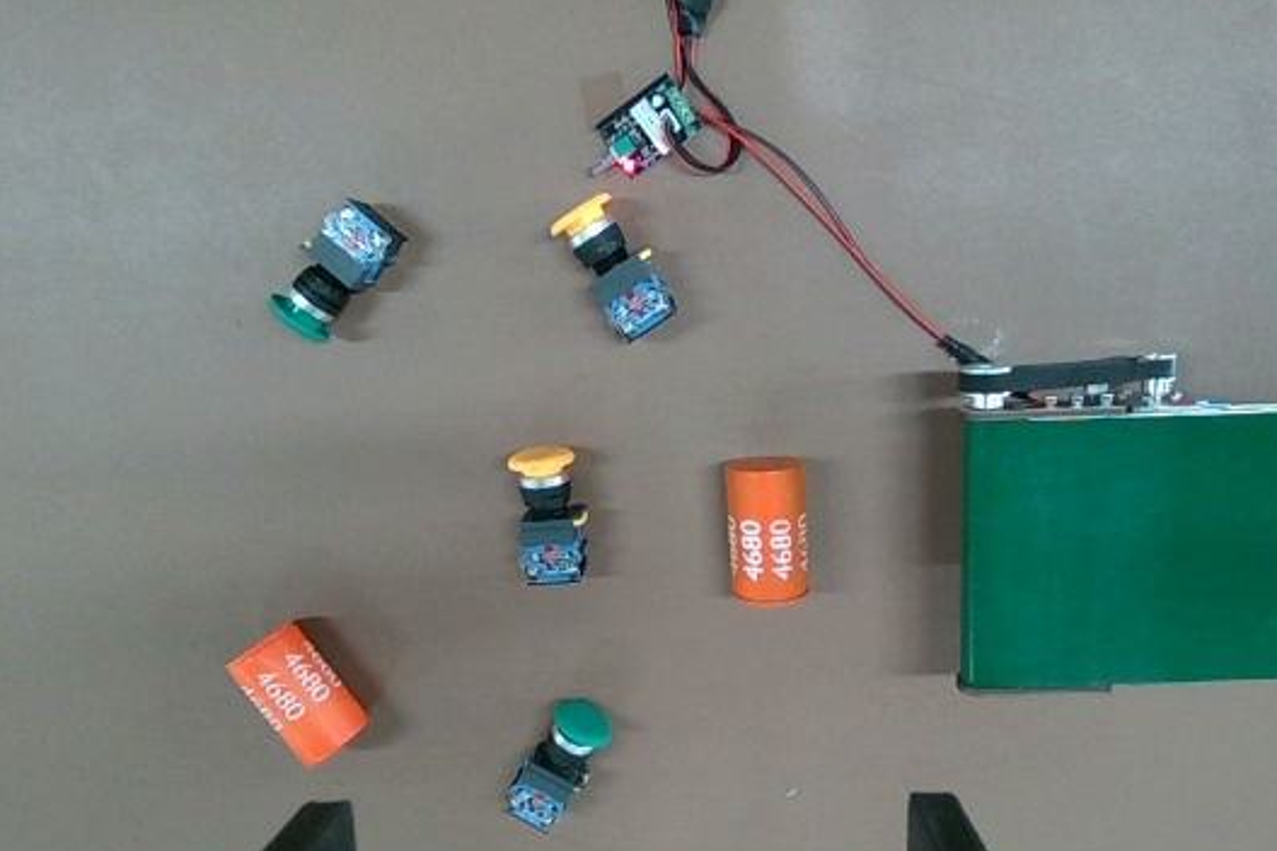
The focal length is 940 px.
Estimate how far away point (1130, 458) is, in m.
0.482
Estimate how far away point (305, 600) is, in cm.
59.2
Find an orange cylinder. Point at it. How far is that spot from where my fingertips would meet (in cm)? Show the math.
Where the fingertips would meet: at (638, 819), depth ≈ 16.4 cm
Orange cylinder: at (767, 489), depth ≈ 52.1 cm
Forward = object depth - fingertip depth = 52.1 - 16.4 = 35.7 cm
Right of the fingertips ≈ 5.0 cm
Down from the fingertips ≈ -4.9 cm
Straight-line distance = √(forward² + right² + down²) = √(35.7² + 5.0² + (-4.9)²) = 36.4 cm
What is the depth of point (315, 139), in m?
0.533
